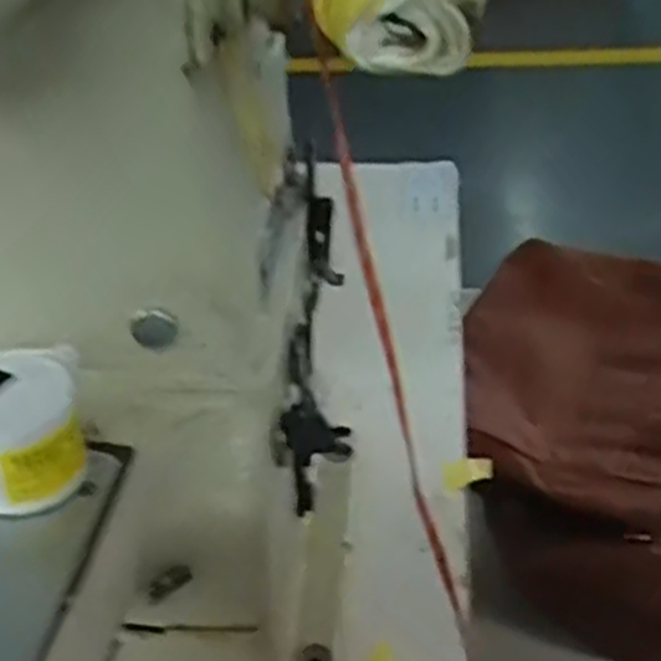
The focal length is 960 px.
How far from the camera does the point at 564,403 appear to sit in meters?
0.738

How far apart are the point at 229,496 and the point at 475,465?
21.1cm

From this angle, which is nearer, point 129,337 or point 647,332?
point 129,337

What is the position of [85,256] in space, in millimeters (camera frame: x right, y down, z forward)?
(-74, -22, 287)

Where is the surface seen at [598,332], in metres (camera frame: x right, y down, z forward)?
(0.211, 0.002, 0.767)

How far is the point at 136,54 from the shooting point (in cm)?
24.8

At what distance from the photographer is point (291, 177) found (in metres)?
0.385

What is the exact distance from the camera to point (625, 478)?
24.85 inches

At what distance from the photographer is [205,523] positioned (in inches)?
12.29

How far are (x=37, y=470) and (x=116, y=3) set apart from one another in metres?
0.124

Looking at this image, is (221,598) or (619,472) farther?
(619,472)

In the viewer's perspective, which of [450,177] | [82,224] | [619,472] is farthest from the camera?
[450,177]

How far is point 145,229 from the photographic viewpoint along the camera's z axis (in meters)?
0.282

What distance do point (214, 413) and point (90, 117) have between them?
100 mm

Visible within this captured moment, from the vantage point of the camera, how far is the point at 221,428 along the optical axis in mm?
309

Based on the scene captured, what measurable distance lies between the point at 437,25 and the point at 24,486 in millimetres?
162

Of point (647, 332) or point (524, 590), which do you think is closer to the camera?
point (524, 590)

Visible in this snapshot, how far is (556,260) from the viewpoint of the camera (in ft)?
2.583

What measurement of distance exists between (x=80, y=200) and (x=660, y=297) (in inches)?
23.96

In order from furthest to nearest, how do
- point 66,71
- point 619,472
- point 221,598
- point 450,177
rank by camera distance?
point 450,177
point 619,472
point 221,598
point 66,71

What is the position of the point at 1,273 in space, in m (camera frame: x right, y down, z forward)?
(-0.100, -0.017, 0.290)

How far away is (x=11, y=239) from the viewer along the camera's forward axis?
0.931 feet
